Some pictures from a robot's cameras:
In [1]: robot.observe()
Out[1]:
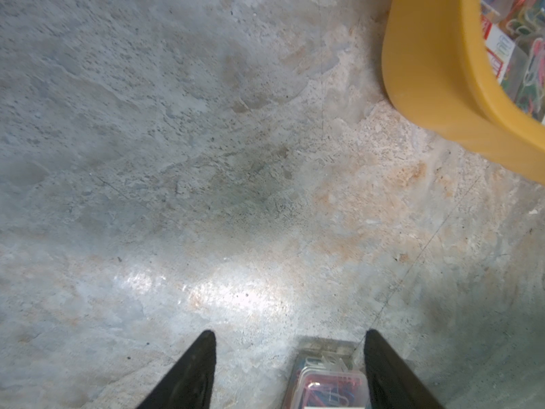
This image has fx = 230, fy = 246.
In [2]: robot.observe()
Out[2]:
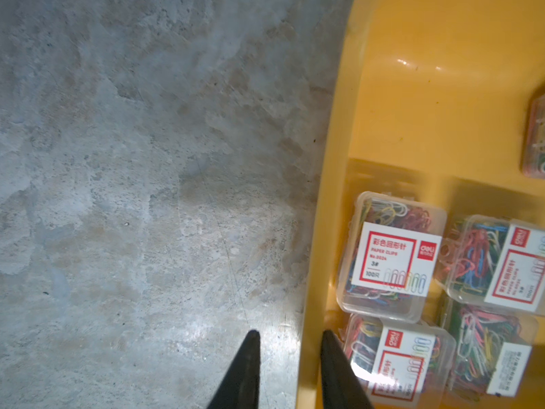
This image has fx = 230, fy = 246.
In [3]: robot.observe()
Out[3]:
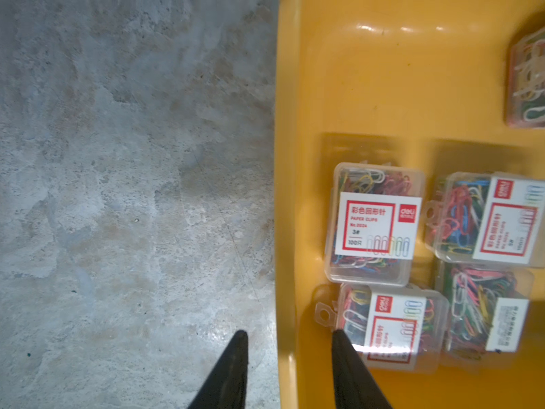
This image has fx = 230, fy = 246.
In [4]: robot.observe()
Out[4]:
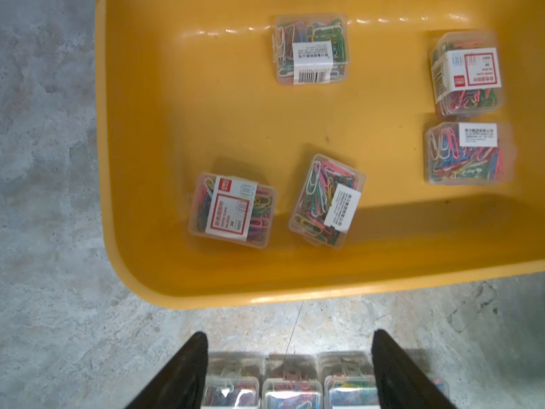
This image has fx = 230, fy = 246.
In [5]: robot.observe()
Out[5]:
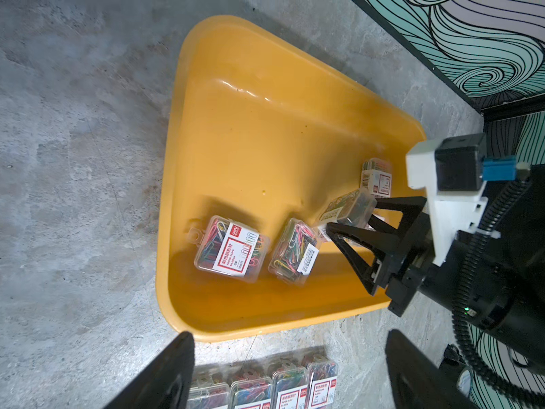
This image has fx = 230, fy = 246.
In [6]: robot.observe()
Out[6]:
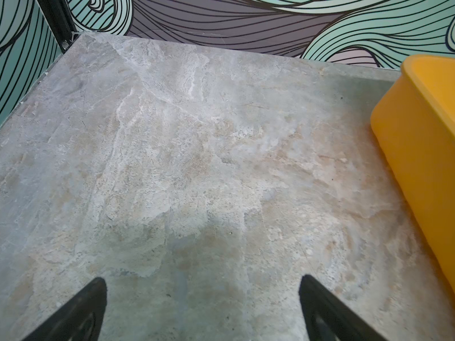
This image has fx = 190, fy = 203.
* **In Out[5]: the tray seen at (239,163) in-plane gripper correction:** Left by 0.06 metres / up by 0.01 metres
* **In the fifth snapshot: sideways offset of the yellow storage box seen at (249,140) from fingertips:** Left by 0.05 metres
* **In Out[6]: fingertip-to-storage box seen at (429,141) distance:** 0.23 metres
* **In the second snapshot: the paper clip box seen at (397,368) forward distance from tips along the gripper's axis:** 0.02 metres
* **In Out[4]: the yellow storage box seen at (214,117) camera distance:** 0.23 metres
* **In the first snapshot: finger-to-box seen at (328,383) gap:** 0.10 metres
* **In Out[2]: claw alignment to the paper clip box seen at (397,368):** Right by 0.07 metres / down by 0.06 metres
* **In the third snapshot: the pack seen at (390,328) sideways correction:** Right by 0.06 metres
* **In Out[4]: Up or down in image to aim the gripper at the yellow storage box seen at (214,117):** Up
